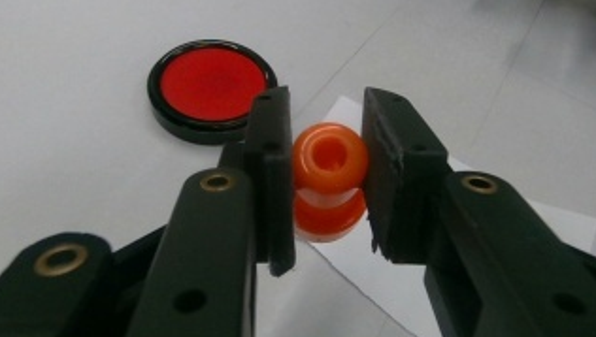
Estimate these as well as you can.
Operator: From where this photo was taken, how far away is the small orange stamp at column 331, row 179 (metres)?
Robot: About 0.101 metres.
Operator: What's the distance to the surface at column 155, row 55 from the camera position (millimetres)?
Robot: Approximately 240 millimetres.
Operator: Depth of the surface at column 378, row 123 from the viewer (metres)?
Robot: 0.098 metres or so.
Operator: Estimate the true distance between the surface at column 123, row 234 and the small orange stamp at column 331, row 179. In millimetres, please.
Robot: Around 115 millimetres.
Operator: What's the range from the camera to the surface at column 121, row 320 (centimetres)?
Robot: It's about 6.4 centimetres away.
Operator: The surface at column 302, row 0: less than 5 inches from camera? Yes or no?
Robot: No.
